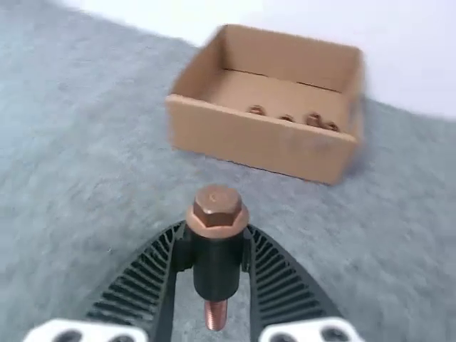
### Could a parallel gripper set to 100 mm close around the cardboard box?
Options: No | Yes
No

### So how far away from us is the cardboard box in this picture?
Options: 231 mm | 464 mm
464 mm

